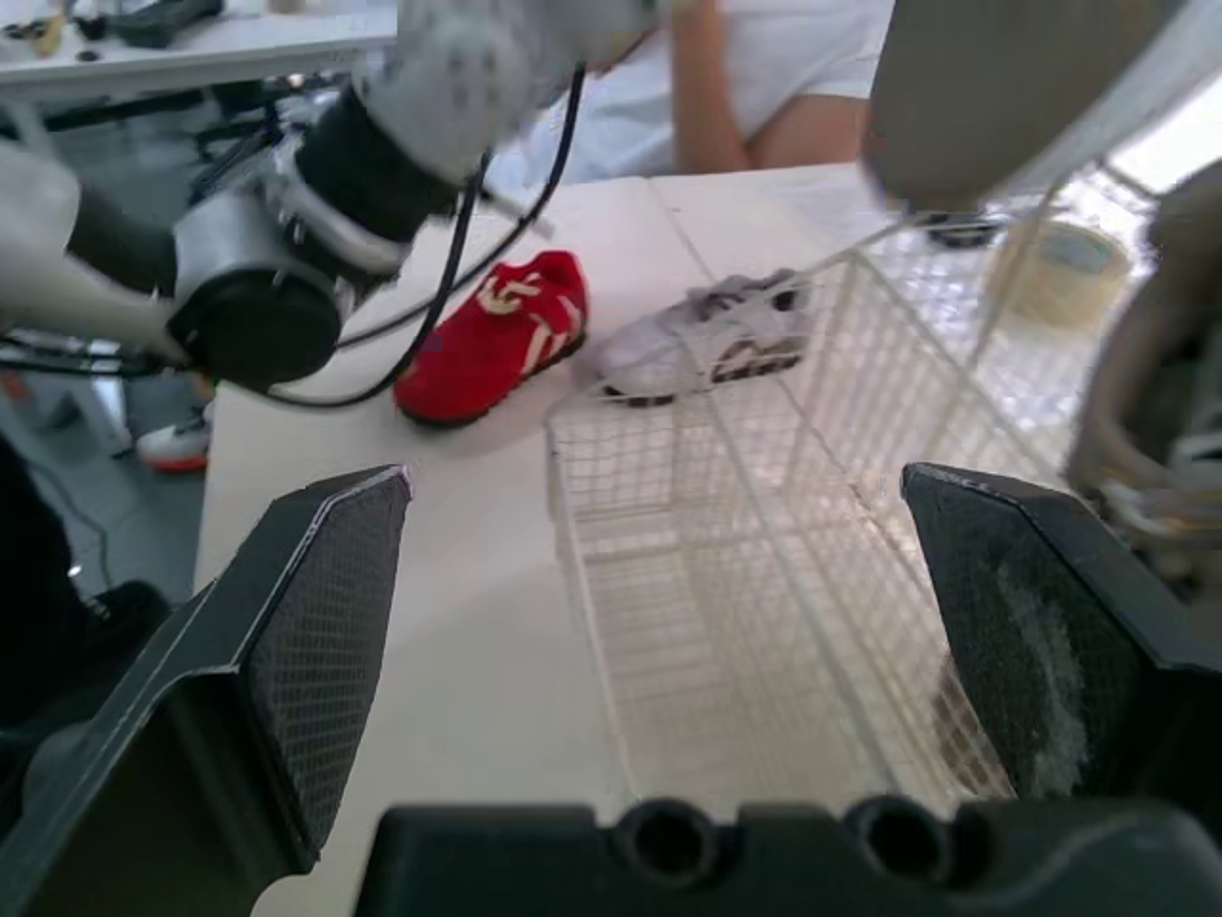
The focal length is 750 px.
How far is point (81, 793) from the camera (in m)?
0.052
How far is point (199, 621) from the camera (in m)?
0.063
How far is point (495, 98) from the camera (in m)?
0.268
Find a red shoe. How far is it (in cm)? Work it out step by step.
Pixel: (485, 325)
Edge pixels: (397, 404), (583, 274)
Span in pixels = sqrt((583 - 397)^2 + (404 - 274)^2) = 227 px
Actual span: about 15.7 cm
Distance = focal length * actual span / span in pixels = 750 * 15.7 / 227 = 51.9 cm
